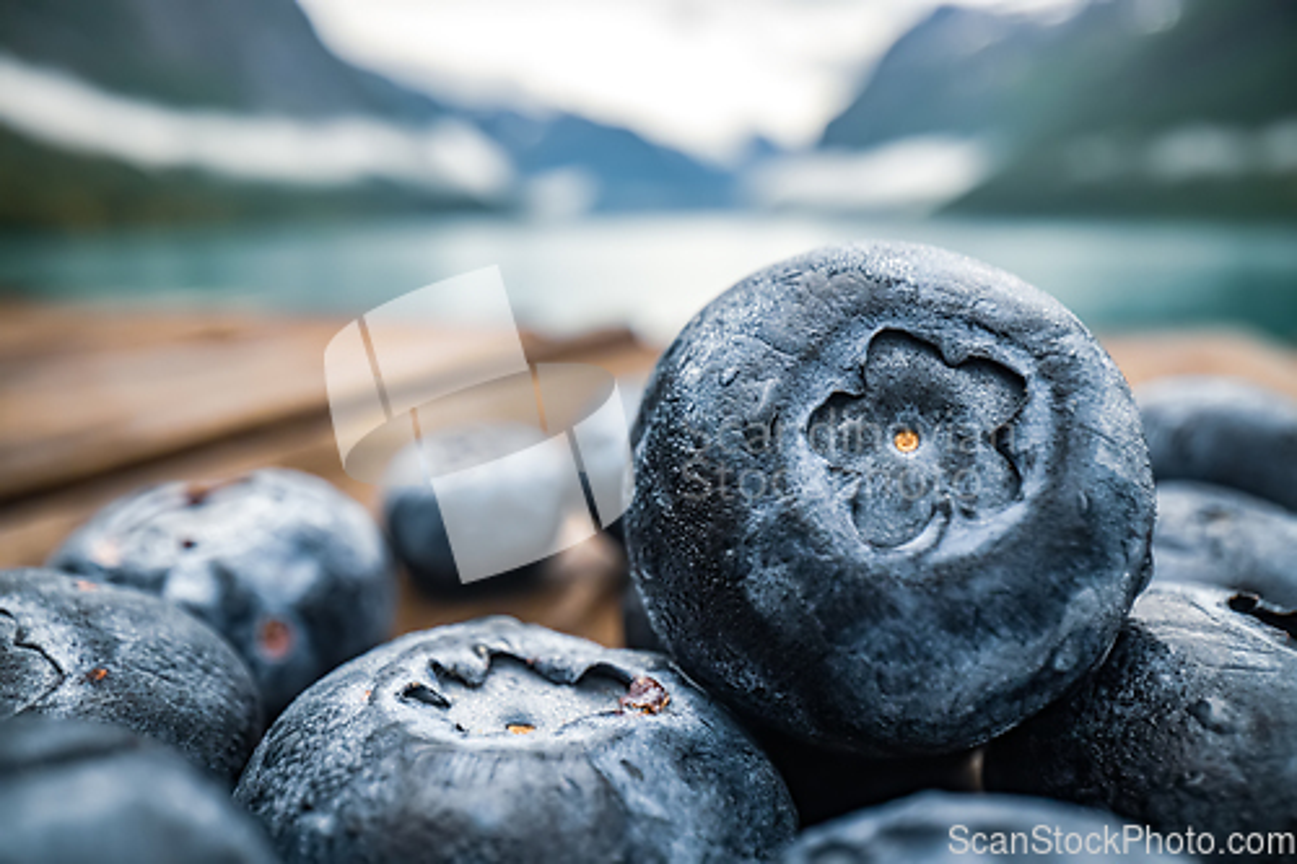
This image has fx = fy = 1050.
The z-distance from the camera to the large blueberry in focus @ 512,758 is 2.9 centimetres.
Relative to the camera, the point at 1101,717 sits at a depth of 3.3 centimetres.
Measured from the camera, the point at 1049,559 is 2.9 centimetres away.
